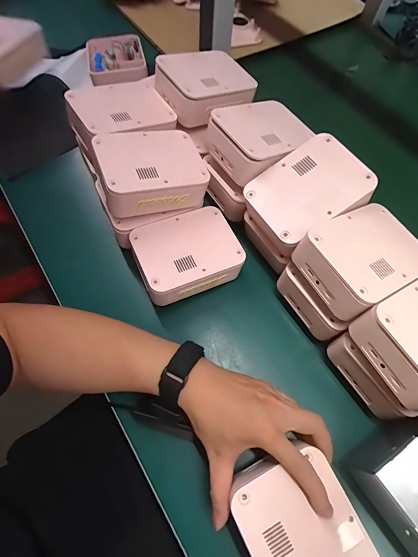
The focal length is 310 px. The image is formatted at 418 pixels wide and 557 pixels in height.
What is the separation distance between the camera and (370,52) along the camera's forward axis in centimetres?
72.3

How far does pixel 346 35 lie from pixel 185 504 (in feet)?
3.138

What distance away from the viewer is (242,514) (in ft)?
0.905

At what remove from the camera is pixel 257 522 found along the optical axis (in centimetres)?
27.5

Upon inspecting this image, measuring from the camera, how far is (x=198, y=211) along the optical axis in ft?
1.390

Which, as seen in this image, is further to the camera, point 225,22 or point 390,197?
point 390,197

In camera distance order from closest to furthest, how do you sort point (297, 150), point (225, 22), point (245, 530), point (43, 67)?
point (245, 530) < point (297, 150) < point (225, 22) < point (43, 67)

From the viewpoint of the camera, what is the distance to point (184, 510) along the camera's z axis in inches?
13.33

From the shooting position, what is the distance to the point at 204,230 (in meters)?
0.425

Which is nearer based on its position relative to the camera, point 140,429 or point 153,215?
point 140,429

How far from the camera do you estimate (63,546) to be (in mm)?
379

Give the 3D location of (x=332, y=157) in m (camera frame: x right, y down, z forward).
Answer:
(0.144, -0.141, 0.366)

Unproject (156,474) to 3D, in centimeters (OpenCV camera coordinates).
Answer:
(-5.7, 21.5, 34.5)

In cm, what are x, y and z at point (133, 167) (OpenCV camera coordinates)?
(-8.9, -13.1, 37.0)

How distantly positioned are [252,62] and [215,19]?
14.4cm

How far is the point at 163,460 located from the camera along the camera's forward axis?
34.7 centimetres

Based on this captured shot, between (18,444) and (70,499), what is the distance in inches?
4.43

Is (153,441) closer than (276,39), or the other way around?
(153,441)

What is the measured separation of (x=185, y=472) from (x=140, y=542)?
14.9cm

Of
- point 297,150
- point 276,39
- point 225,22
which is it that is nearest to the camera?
point 297,150

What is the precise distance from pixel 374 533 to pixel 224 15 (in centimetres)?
71.1

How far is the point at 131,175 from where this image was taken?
35.7 centimetres

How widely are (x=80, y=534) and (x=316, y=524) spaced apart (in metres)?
0.295
